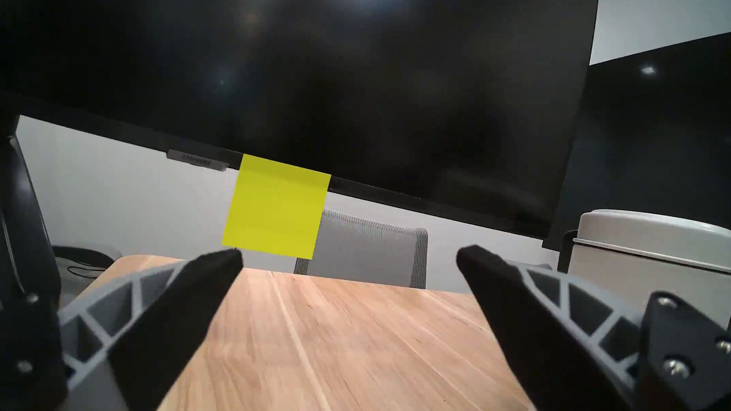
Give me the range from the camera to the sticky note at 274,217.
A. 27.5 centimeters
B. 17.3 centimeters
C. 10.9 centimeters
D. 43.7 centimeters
A

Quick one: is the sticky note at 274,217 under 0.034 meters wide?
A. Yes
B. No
B

